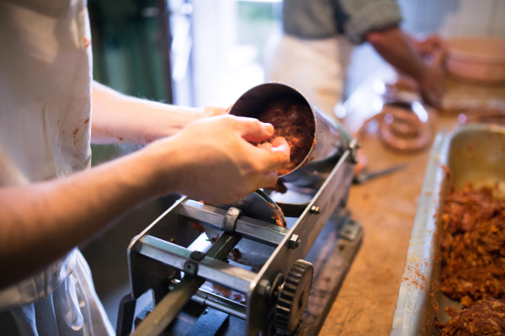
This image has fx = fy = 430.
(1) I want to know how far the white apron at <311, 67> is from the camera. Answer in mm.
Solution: ~1792 mm.
